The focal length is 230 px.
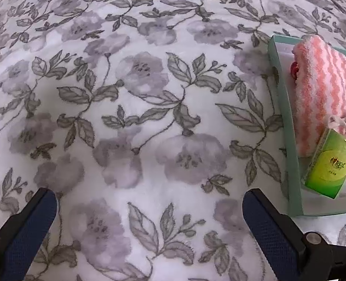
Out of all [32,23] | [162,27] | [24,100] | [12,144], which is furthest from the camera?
[32,23]

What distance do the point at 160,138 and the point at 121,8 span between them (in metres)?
0.24

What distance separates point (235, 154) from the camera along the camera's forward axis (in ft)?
0.78

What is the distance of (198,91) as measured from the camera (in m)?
0.27

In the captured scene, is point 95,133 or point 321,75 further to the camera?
point 95,133

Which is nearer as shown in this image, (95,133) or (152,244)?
(152,244)

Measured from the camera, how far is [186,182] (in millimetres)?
227

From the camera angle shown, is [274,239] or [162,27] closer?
[274,239]

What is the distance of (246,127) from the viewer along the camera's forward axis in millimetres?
249

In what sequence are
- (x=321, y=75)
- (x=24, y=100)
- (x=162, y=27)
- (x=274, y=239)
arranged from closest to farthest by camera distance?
(x=274, y=239) → (x=321, y=75) → (x=24, y=100) → (x=162, y=27)

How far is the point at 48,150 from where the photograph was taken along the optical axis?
241 mm

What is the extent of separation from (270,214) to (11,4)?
0.64 meters

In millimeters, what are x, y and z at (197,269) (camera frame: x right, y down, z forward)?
(26, 124, 193)

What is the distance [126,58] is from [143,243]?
0.23 m

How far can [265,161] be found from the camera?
23.3cm

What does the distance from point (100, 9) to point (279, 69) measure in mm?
294

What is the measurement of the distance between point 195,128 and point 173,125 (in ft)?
0.08

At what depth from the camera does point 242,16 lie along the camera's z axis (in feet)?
1.04

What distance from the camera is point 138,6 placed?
333 mm

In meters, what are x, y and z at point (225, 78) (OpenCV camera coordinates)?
(0.067, -0.076, 0.273)

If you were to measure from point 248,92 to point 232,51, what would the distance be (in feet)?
0.23

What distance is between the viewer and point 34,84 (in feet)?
0.91

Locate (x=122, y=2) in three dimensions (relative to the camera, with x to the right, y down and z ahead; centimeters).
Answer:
(-8.0, -23.1, 32.1)
